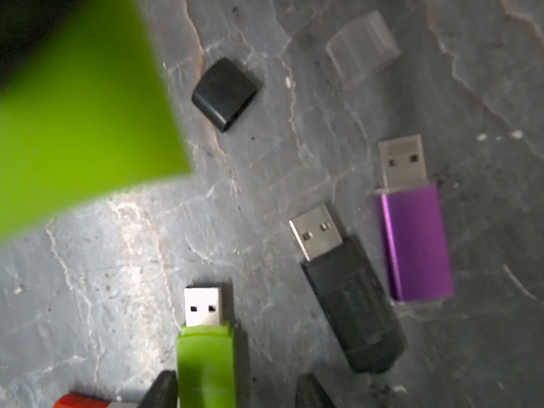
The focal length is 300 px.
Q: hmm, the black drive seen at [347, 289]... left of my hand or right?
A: Right
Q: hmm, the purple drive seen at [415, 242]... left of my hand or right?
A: Right
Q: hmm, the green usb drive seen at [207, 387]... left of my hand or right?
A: Left
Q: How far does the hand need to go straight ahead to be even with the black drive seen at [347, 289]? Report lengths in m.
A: About 0.009m
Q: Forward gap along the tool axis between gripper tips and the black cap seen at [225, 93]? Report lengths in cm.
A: About 3.6cm
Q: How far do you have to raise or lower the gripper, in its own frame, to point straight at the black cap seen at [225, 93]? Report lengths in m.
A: 0.077m up
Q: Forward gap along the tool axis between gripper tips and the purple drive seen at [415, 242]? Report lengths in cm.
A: About 1.4cm
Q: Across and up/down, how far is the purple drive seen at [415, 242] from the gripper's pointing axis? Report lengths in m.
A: 0.051m to the right, 0.041m up
